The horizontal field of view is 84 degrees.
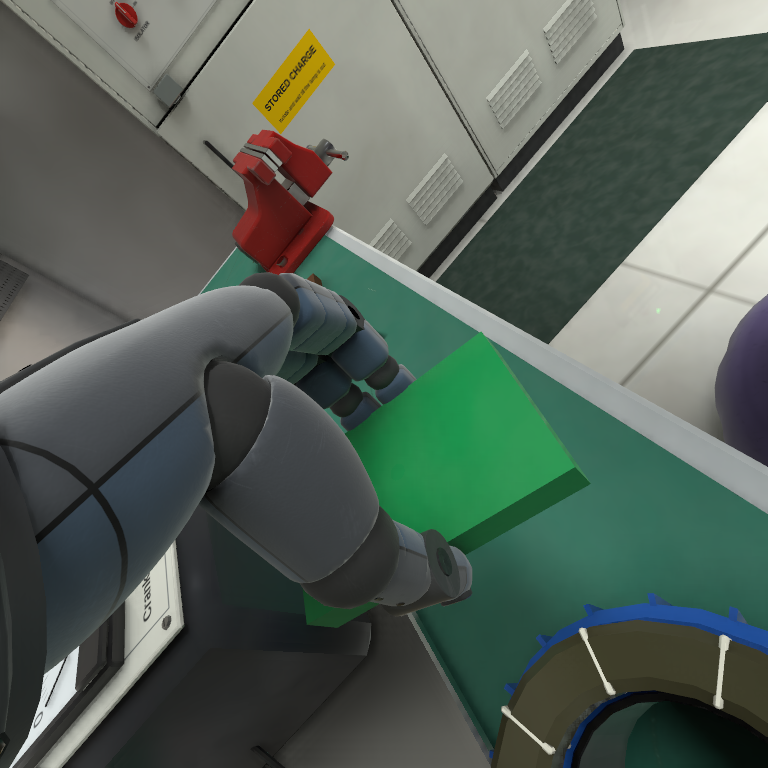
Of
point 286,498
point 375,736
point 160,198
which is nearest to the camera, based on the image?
point 286,498

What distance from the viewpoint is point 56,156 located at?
1.415 m

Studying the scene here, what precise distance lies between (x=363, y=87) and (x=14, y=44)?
1046mm

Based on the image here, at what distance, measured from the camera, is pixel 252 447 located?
0.069 metres

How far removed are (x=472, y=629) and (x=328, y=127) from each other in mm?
1354

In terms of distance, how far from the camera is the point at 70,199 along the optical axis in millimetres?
1485

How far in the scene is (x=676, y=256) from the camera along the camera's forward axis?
3.616ft

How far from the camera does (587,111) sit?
1571 millimetres

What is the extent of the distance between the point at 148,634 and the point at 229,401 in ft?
0.595

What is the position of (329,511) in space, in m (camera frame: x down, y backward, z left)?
(0.023, -0.076, 0.010)

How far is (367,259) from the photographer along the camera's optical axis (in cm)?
51.3

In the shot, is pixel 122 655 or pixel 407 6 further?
pixel 407 6

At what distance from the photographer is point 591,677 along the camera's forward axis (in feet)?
0.427

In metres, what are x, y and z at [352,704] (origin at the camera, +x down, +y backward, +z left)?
(0.194, -0.257, 0.019)

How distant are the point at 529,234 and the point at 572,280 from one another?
294mm

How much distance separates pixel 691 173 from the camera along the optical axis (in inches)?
46.54

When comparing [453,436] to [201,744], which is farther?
[201,744]

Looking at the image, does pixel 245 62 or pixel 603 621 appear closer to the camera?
pixel 603 621

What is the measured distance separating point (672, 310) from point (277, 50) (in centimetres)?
120.2

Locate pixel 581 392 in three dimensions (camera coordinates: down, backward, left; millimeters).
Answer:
(5, -269, -125)

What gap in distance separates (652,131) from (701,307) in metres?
0.704

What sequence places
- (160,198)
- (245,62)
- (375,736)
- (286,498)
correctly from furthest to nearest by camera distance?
(160,198), (245,62), (375,736), (286,498)

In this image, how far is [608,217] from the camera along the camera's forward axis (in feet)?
4.234
